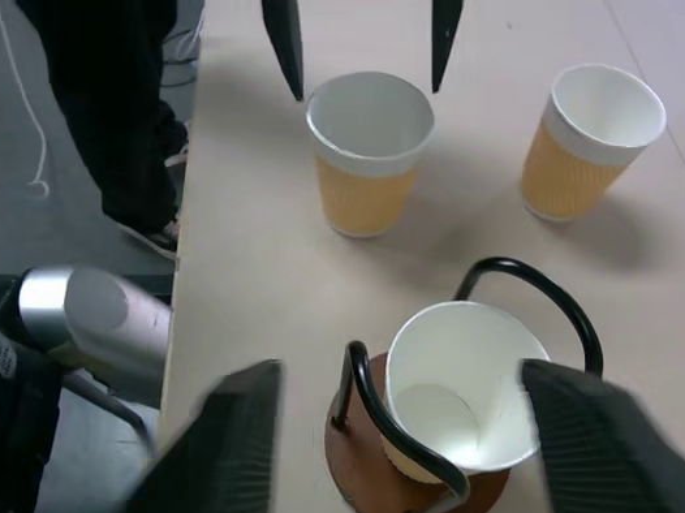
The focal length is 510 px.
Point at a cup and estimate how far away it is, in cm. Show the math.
Location: (603, 116)
Endpoints: (545, 107), (617, 175)
Span in the image = √((617 - 545)² + (175 - 107)²) = 99 px
Real span ≈ 6.3 cm
Depth = focal length × real span / span in the image = 510 × 6.3 / 99 = 32.5 cm
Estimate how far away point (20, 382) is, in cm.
38.3
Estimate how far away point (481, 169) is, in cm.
39.0
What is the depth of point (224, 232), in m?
0.346
